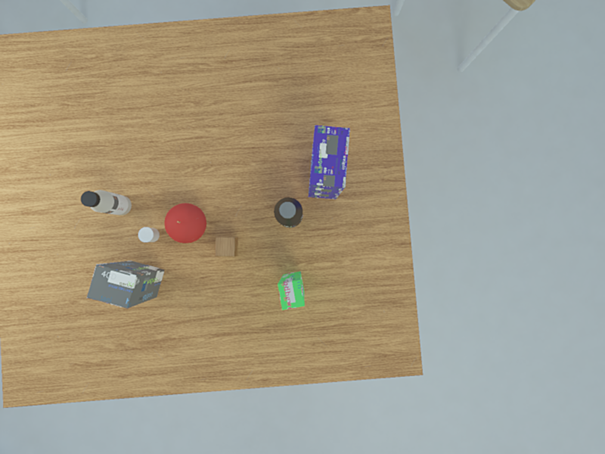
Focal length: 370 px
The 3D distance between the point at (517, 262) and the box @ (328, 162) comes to 133.1 cm.
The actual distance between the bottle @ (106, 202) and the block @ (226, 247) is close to 24.5 cm.
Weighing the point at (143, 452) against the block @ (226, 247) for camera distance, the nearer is the block @ (226, 247).
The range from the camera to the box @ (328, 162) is 62.9 cm.
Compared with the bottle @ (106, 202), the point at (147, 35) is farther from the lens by 11.2 cm.
